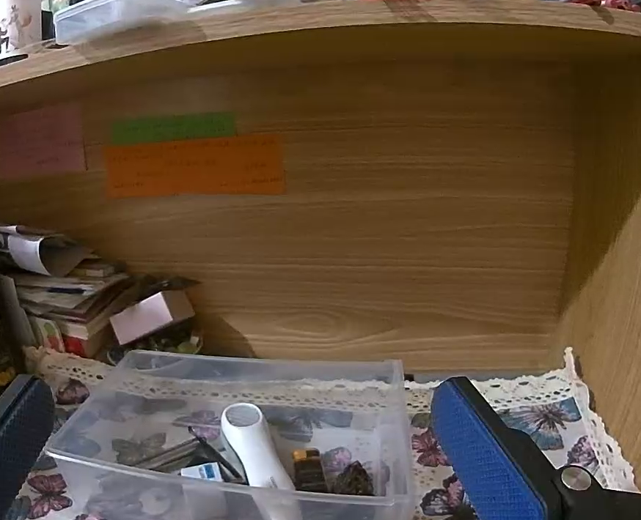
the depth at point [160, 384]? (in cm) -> Approximately 42.8 cm
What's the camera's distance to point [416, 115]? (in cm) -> Approximately 42.5 cm
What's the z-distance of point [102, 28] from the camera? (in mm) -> Approximately 207 mm
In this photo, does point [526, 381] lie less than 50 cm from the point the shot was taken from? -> Yes
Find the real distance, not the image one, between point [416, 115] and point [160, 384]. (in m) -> Approximately 0.371 m
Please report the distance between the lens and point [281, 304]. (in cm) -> Approximately 50.5 cm
